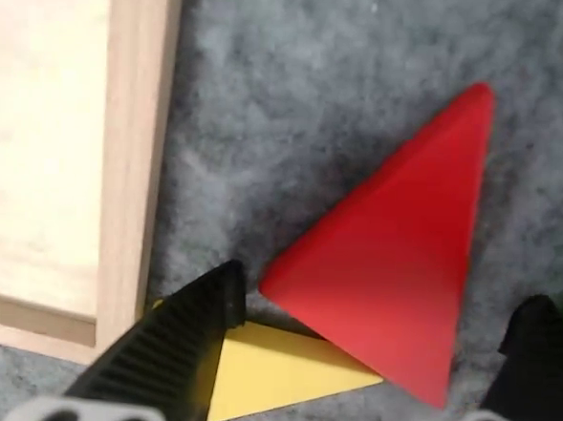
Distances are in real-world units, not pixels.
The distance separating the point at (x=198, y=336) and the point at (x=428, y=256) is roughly 6 cm.
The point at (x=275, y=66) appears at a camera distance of 9 cm.
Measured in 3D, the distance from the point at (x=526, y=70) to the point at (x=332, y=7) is 4 cm.
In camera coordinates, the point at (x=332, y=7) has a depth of 8 cm.
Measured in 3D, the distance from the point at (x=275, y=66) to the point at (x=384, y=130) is 3 cm.
